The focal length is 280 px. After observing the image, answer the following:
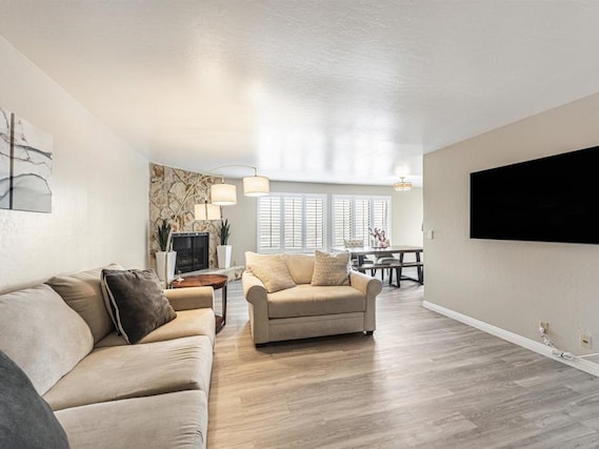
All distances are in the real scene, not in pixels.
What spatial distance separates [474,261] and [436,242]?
640mm

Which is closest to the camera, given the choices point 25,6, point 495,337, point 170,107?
point 25,6

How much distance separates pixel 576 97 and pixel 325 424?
127 inches

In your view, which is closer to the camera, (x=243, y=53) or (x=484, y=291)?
(x=243, y=53)

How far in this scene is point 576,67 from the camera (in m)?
1.89

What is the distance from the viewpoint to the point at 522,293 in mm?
2828

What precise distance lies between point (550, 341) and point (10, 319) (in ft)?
12.9

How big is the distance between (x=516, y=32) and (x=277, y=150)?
289 cm

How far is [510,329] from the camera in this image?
2953 millimetres

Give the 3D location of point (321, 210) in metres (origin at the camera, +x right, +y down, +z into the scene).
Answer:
(0.57, -0.35, 7.16)

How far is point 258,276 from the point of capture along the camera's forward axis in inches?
128

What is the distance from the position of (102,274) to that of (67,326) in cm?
48

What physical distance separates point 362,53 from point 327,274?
7.70 feet

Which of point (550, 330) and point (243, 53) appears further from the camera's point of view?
point (550, 330)

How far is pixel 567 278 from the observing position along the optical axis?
8.07ft

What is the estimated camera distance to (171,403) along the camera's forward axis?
1.24 meters

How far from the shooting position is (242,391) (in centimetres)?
210

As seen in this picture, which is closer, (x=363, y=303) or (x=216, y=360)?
(x=216, y=360)

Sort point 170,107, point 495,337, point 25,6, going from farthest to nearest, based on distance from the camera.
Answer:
point 495,337
point 170,107
point 25,6

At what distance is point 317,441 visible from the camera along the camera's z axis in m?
1.61

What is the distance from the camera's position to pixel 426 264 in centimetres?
410

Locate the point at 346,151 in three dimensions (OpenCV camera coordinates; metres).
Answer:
(0.69, -1.05, 4.05)

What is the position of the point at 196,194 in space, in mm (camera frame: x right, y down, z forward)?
(-2098, -621, 5748)
